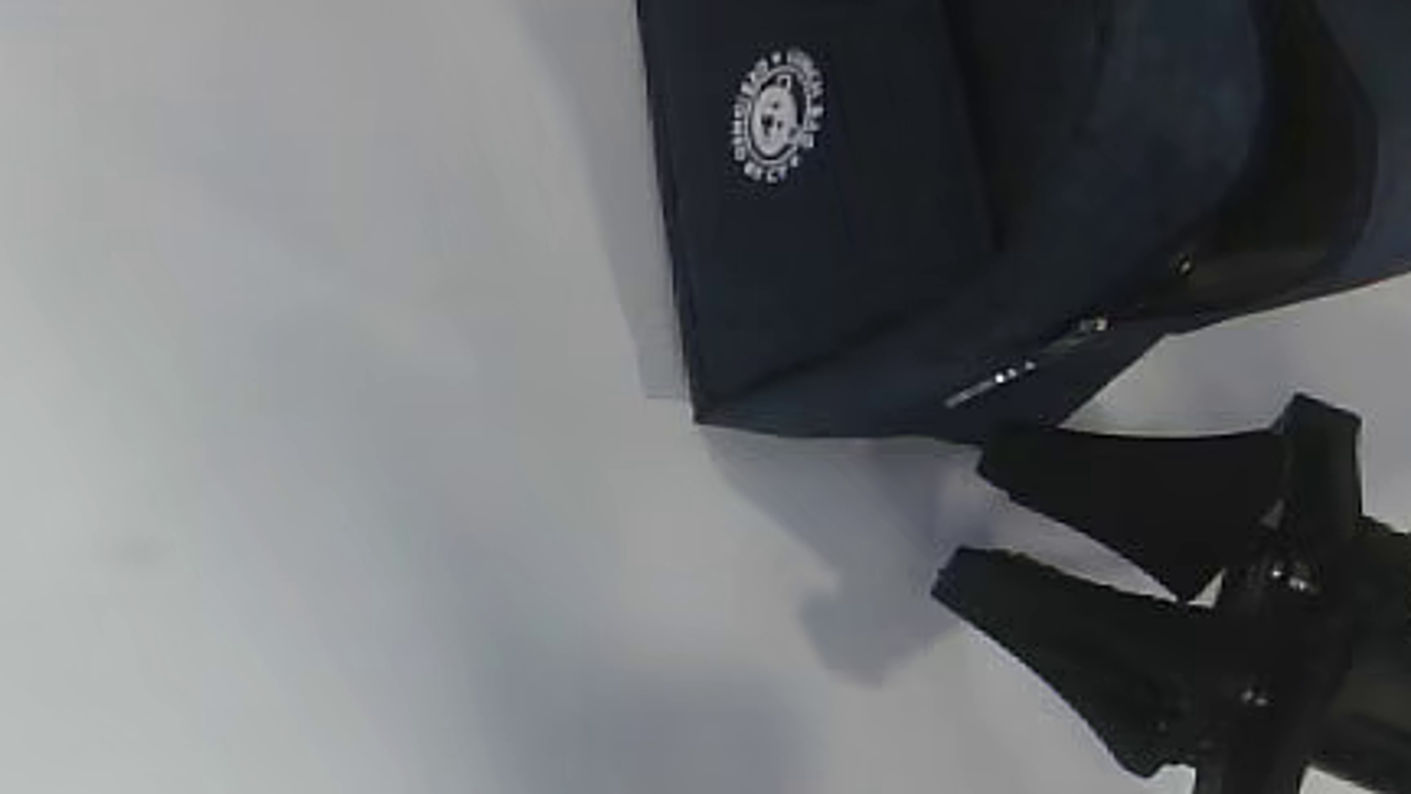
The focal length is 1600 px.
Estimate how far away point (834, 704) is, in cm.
47.5
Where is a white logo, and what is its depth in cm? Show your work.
Location: (775, 119)
Edge pixels: (759, 182), (797, 50)
Size in pixels = sqrt((797 - 759)^2 + (182 - 50)^2) = 137 px
Real size ≈ 3.3 cm
Depth = focal length * real size / size in pixels = 1600 * 3.3 / 137 = 38.5 cm
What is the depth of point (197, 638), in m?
0.427
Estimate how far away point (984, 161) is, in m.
0.340
